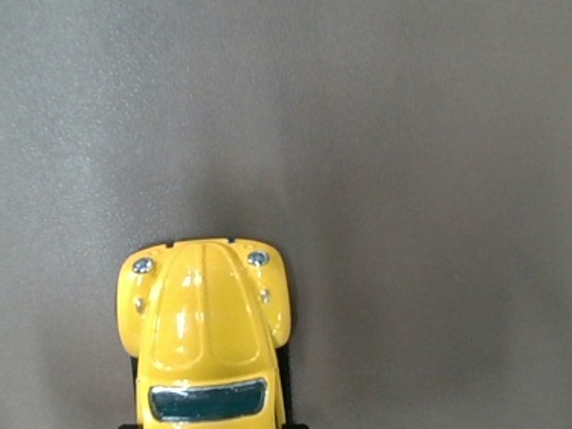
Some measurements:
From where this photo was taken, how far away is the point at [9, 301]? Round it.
17cm.
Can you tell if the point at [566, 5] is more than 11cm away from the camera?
Yes.
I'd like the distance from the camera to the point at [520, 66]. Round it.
18cm, roughly.
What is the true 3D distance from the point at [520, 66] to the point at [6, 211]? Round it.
Estimated: 15cm.
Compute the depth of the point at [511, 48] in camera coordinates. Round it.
It's 18cm away.
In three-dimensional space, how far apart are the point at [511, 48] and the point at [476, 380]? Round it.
10cm
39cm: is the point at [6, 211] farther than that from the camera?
No.
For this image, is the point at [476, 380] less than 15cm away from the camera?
No.
